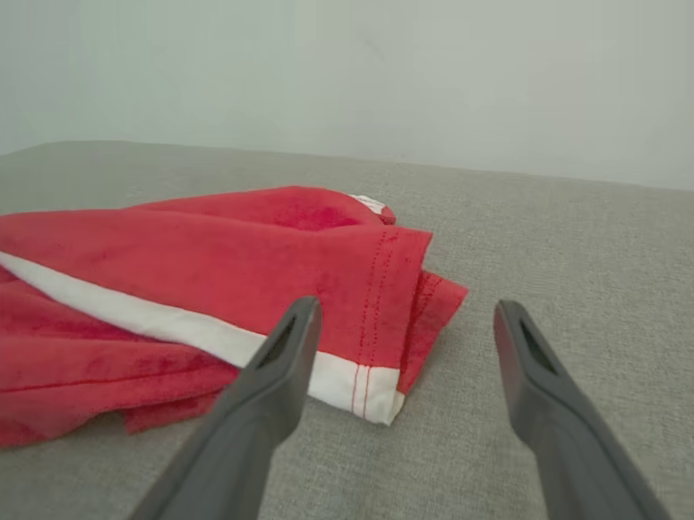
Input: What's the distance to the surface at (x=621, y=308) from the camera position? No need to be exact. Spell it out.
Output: twenty-two centimetres
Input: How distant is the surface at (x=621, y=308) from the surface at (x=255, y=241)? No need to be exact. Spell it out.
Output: nineteen centimetres
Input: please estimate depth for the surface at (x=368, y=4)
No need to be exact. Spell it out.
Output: fifty-three centimetres
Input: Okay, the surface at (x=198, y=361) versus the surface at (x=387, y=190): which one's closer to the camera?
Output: the surface at (x=198, y=361)
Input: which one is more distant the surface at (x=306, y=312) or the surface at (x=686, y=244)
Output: the surface at (x=686, y=244)
